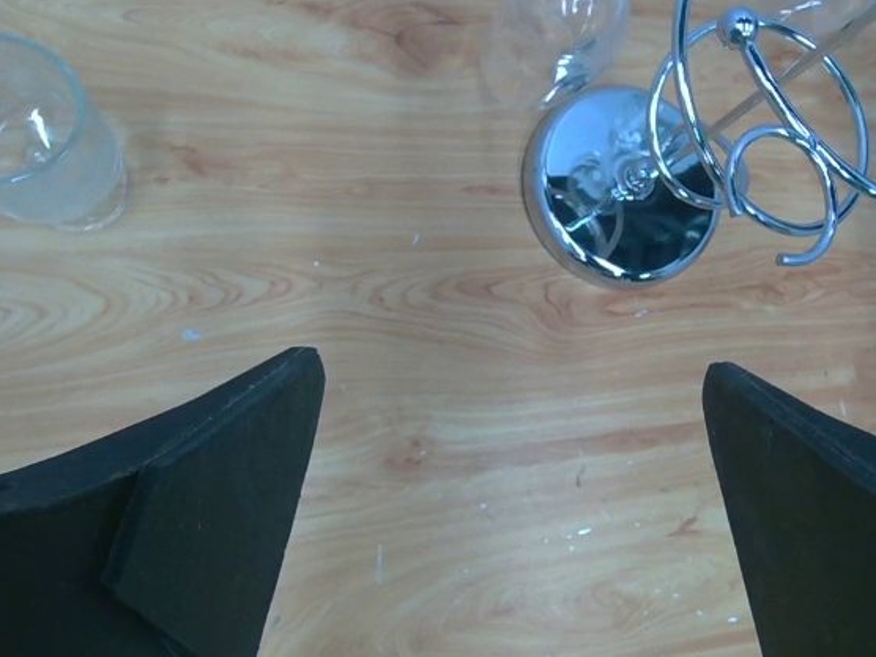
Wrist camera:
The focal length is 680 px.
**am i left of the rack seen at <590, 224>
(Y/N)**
Y

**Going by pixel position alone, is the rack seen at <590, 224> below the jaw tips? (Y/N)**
N

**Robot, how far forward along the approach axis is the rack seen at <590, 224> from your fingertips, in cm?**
24.4

